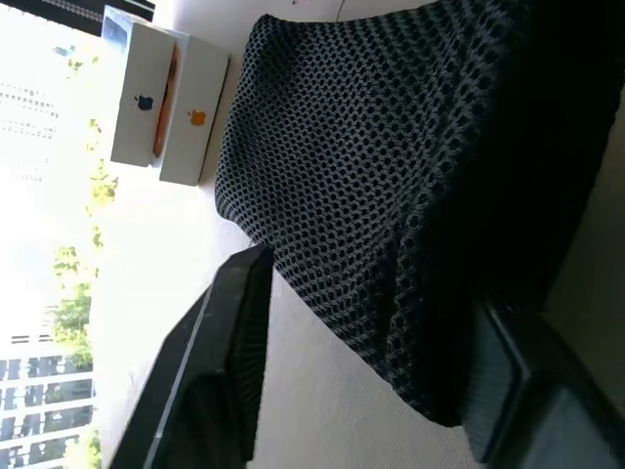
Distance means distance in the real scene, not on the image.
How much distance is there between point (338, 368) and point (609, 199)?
9.3cm

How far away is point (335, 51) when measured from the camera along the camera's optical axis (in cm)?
14.1

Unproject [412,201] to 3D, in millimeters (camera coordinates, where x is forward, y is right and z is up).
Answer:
(78, 20, 7)

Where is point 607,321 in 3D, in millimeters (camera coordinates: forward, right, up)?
(71, 55, -16)

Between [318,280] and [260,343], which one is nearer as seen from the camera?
[260,343]

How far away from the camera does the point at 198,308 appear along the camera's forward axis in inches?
2.80

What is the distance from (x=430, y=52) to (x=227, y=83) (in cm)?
17.6

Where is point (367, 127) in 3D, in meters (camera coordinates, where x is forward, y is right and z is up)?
(0.123, 0.018, 0.035)

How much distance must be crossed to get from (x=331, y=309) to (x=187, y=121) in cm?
18.9

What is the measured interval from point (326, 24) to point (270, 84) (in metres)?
0.04

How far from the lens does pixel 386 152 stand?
4.55 inches

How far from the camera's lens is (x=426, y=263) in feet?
0.24

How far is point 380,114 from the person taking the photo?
0.12 metres

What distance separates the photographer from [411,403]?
0.08m

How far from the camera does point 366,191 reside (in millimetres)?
118

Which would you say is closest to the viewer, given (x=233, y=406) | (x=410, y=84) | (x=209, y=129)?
(x=233, y=406)

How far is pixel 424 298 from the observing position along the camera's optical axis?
0.241 ft

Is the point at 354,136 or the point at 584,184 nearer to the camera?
the point at 584,184

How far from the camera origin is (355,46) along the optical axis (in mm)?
132

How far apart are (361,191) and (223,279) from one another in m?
0.06

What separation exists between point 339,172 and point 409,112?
1.21 inches

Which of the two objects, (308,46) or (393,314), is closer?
(393,314)

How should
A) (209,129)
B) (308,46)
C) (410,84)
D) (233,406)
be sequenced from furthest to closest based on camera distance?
(209,129) > (308,46) > (410,84) > (233,406)
